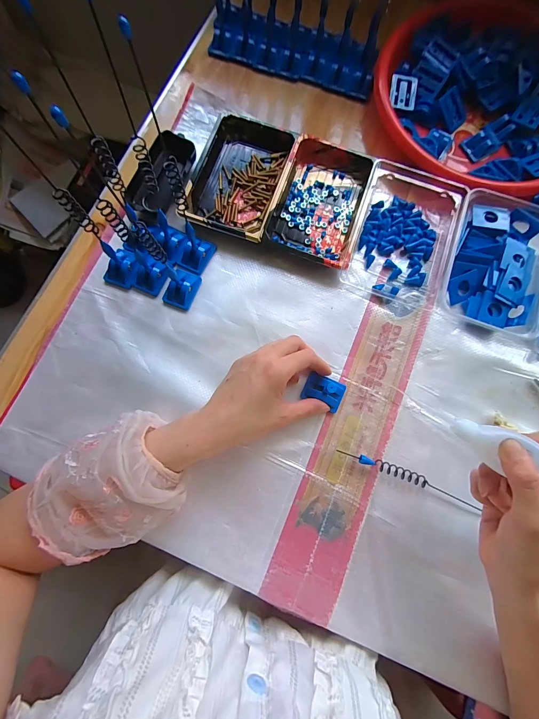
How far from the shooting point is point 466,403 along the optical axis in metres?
0.36

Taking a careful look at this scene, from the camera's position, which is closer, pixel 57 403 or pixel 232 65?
pixel 57 403

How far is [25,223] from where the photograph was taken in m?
0.90

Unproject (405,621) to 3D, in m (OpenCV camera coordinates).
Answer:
(0.136, 0.263, 0.313)

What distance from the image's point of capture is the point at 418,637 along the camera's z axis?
310mm

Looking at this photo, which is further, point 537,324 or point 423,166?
point 423,166

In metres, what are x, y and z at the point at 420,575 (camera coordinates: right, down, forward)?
(0.158, 0.225, 0.325)

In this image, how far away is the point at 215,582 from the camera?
335mm

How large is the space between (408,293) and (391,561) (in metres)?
0.30

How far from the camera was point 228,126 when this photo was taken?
421 millimetres

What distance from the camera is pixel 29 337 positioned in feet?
1.20

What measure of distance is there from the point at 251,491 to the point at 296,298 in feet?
0.74

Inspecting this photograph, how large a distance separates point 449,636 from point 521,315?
1.150 ft

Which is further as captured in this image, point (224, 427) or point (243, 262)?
point (243, 262)

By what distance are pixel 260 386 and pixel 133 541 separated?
181mm

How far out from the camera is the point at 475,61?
41.4 centimetres

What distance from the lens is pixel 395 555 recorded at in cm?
32.6

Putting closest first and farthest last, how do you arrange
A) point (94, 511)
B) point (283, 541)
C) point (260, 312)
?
point (94, 511)
point (283, 541)
point (260, 312)

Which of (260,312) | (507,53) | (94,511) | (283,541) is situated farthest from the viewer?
(507,53)

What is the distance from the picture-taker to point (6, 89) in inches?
31.94

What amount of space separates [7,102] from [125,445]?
109.6cm

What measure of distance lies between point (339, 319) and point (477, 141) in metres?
0.32

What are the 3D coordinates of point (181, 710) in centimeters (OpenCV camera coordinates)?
(-6.1, 24.4, 21.7)
